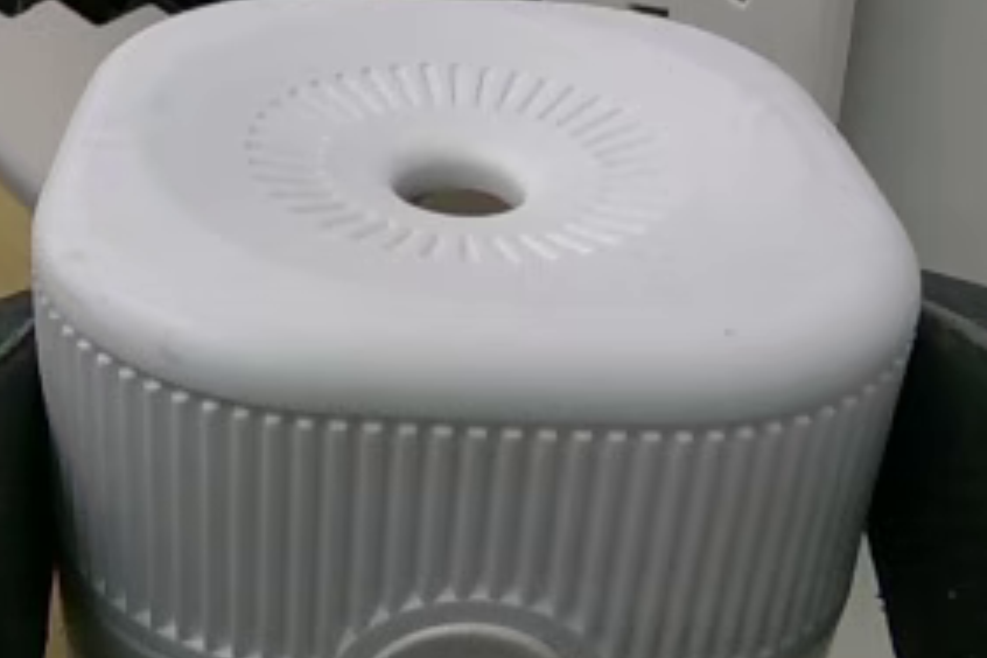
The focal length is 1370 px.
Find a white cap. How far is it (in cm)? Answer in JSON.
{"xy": [477, 327], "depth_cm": 7.1}
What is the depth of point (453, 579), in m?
0.073
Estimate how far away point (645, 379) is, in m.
0.071
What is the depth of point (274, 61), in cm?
10.6
